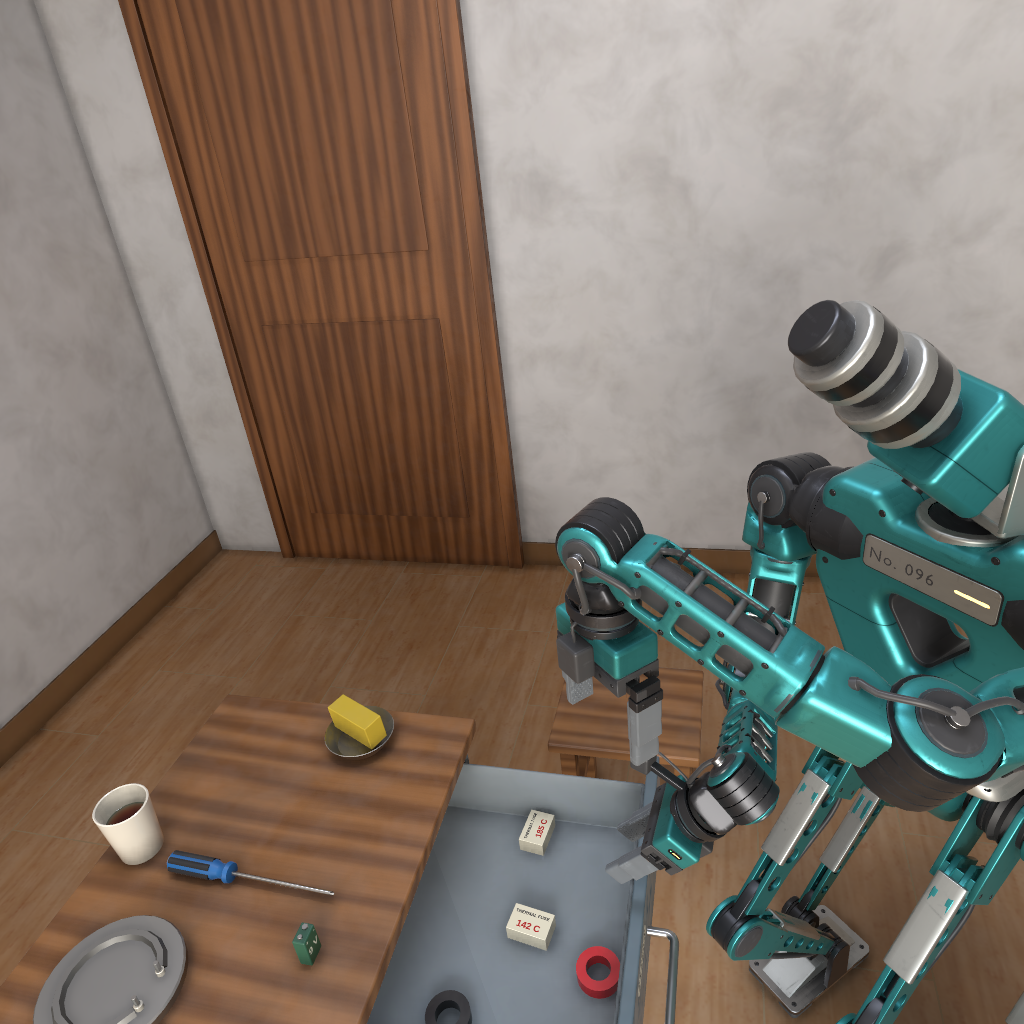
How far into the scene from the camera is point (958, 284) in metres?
2.008

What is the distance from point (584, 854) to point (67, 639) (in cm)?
188.0

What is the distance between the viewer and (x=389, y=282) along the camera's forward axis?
2.338 m

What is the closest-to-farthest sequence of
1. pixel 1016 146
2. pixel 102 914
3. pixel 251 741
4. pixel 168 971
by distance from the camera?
pixel 168 971 < pixel 102 914 < pixel 251 741 < pixel 1016 146

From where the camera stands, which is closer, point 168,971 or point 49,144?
point 168,971

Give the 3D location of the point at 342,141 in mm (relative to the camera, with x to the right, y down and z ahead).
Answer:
(-471, -1029, 2158)

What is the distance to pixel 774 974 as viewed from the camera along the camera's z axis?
56.35 inches

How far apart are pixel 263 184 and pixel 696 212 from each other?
1246 millimetres

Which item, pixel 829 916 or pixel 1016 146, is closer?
pixel 829 916

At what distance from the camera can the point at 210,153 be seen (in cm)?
226.9

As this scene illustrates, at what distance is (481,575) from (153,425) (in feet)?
4.130

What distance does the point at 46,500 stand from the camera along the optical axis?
2287mm

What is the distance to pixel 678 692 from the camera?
65.03 inches

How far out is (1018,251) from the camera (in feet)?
6.365

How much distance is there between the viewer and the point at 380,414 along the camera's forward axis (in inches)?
101.13

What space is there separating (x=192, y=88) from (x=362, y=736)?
1.952m

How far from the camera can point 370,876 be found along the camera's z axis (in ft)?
3.354

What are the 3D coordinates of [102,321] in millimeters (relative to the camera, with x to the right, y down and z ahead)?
(-1305, -607, 2475)

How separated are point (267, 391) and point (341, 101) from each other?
3.131 ft

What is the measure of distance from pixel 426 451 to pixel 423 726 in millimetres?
1461

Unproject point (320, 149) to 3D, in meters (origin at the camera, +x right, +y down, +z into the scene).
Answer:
(-0.538, -1.019, 2.183)

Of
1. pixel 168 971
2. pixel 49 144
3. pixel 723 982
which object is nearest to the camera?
pixel 168 971

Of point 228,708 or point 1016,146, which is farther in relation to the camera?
point 1016,146
